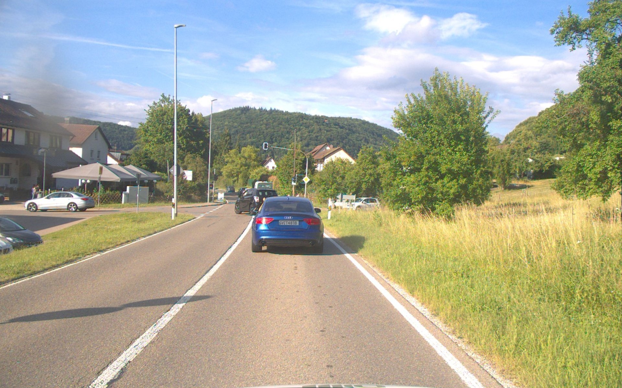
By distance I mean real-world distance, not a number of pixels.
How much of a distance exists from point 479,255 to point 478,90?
45.3 ft

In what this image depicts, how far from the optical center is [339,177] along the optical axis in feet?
202

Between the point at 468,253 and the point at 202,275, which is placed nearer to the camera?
the point at 202,275

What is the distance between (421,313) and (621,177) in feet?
50.2

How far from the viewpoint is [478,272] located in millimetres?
8801

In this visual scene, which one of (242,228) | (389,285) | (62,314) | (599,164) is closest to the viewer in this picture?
(62,314)

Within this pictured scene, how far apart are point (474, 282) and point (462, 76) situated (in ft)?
58.7

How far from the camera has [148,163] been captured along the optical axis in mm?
73332

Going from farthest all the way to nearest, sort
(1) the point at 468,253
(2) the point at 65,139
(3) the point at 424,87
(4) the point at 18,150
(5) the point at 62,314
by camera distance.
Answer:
(2) the point at 65,139
(4) the point at 18,150
(3) the point at 424,87
(1) the point at 468,253
(5) the point at 62,314

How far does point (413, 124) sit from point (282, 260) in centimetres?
1431

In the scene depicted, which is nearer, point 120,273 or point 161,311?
point 161,311

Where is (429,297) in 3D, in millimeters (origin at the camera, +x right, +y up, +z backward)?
(1654, -1492, -7640)

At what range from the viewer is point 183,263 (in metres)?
11.1

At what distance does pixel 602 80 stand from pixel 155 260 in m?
15.4

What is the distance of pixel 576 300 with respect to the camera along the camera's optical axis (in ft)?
23.1

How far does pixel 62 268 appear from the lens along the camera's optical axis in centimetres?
1030

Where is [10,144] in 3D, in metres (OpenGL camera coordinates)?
(-30.17, 4.40, -51.57)

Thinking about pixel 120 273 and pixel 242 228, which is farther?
pixel 242 228

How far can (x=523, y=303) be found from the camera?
6333 mm

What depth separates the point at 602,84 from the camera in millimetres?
17241

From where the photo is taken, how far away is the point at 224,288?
8.20m

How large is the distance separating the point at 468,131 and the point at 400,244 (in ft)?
35.5

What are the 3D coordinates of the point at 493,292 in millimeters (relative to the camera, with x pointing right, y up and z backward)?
(2479, -1359, -7322)
